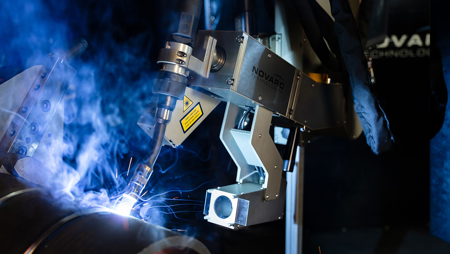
Query: The welding torch nozzle: how wide (inches)?
Result: About 1.0 inches
Query: The stainless steel housing located at (271, 83): how wide (inches)?
Result: About 3.7 inches
Query: I'm curious how long the yellow laser warning label located at (191, 117) is. Use inches.
Result: About 2.2 inches
